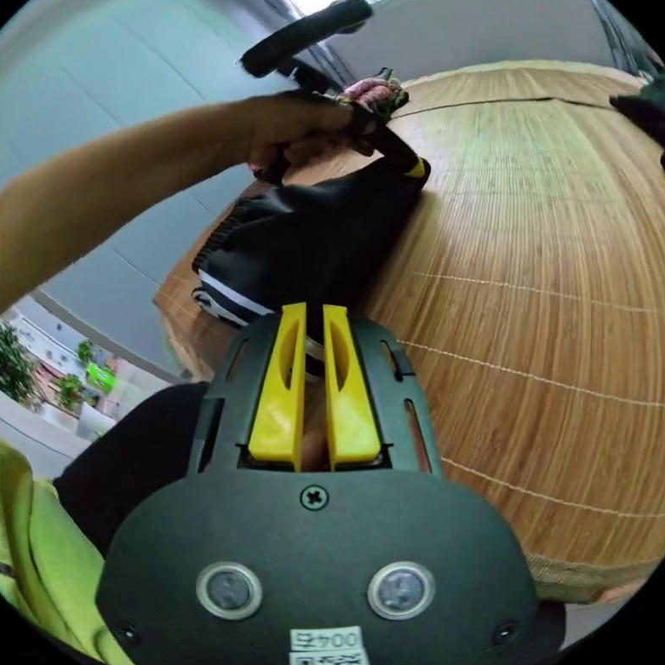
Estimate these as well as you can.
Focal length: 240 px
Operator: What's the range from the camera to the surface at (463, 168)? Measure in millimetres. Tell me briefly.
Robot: The surface at (463, 168) has a depth from the camera of 299 mm.
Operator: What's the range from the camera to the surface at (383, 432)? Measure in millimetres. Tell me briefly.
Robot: The surface at (383, 432) has a depth from the camera of 68 mm.
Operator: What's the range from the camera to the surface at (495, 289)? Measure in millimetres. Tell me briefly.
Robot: The surface at (495, 289) has a depth from the camera of 193 mm.
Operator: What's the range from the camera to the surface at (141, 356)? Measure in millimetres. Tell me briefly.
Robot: The surface at (141, 356) has a depth from the camera of 1367 mm.
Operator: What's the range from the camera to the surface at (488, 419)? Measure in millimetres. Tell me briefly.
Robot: The surface at (488, 419) has a depth from the camera of 148 mm.
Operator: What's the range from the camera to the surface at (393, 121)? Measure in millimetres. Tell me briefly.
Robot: The surface at (393, 121) has a depth from the camera of 558 mm.
